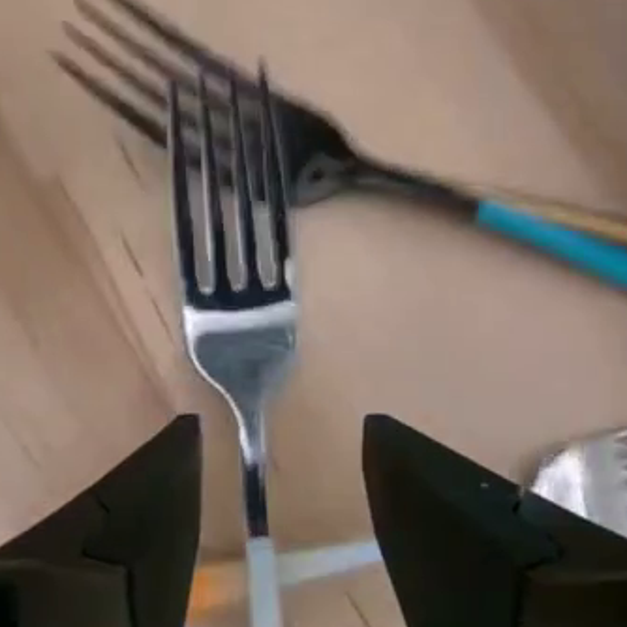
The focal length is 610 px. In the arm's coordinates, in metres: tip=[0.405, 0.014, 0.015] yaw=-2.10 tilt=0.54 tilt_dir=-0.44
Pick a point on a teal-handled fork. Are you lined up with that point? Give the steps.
Teal-handled fork: at (614, 244)
Where the gripper would land: (288, 437)
Gap right in the image ~ 0.073 m
Gap up in the image ~ 0.042 m
Image right, in the arm's axes = (cos(yaw), sin(yaw)) = (cos(-2.10), sin(-2.10)) = (-0.505, -0.863)
Image up, in the arm's axes = (-sin(yaw), cos(yaw)) = (0.863, -0.505)
Move = gap right * image right + gap up * image up = 0.073 * (-0.505, -0.863) + 0.042 * (0.863, -0.505) = (-0.001, -0.084) m
New position = tip + move = (0.405, 0.014) + (-0.001, -0.084) = (0.404, -0.070) m
Length of the move = sqrt((-0.001)**2 + (-0.084)**2) = 0.084 m
Lined up (within 0.02 m)? 0.084 >= 0.02, so no
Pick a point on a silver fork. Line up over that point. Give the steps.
Silver fork: at (239, 329)
Where the gripper would land: (288, 437)
Gap right in the image ~ -0.010 m
Gap up in the image ~ 0.023 m
Image right, in the arm's axes = (cos(yaw), sin(yaw)) = (cos(-2.10), sin(-2.10)) = (-0.505, -0.863)
Image up, in the arm's axes = (-sin(yaw), cos(yaw)) = (0.863, -0.505)
Move = gap right * image right + gap up * image up = -0.010 * (-0.505, -0.863) + 0.023 * (0.863, -0.505) = (0.025, -0.003) m
New position = tip + move = (0.405, 0.014) + (0.025, -0.003) = (0.430, 0.011) m
Length of the move = sqrt(0.025**2 + (-0.003)**2) = 0.025 m
Already lined up (within 0.02 m)? 0.025 >= 0.02, so no
